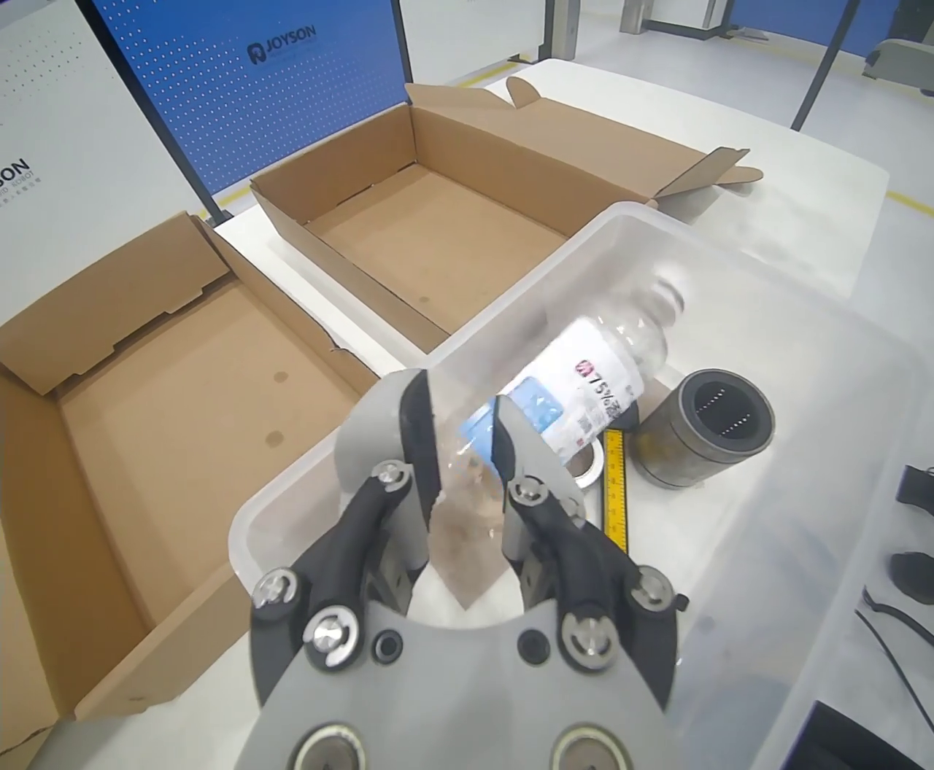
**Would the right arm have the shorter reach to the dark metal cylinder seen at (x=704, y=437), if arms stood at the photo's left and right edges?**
yes

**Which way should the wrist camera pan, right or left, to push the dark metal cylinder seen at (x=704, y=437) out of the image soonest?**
left

